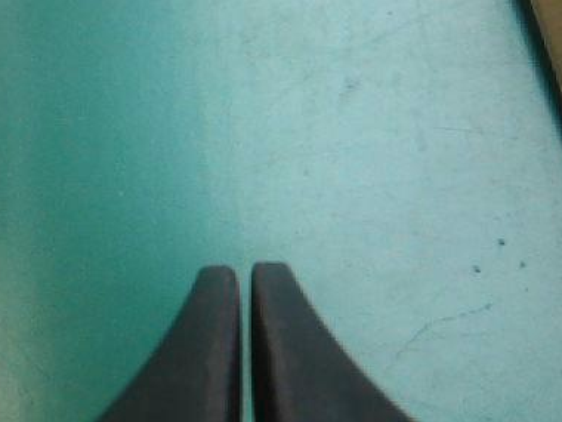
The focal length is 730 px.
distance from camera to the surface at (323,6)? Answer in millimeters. 279 millimeters.
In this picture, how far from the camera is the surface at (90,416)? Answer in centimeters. 25.7 centimeters.
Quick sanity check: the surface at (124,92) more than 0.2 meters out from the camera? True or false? True.
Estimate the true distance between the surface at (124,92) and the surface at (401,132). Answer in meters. 0.105 meters.
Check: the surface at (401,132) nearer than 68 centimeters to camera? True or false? True.
